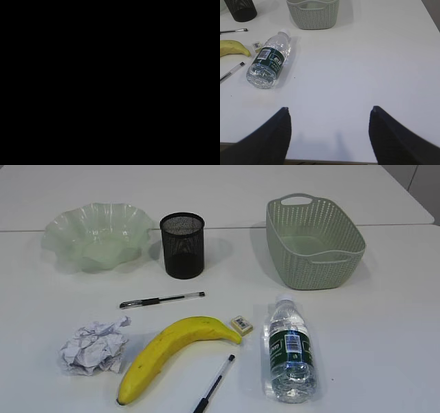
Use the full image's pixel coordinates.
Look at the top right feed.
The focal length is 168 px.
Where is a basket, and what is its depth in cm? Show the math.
Location: (312, 15)
Edges: (290, 14), (337, 14)
Size in the image = 337 - 290 = 47 px
Actual size ≈ 13.8 cm
Depth = focal length · actual size / size in the image = 168 · 13.8 / 47 = 49.3 cm
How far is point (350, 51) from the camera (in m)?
0.465
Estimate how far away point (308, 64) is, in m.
0.443
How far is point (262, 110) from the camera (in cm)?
36.6
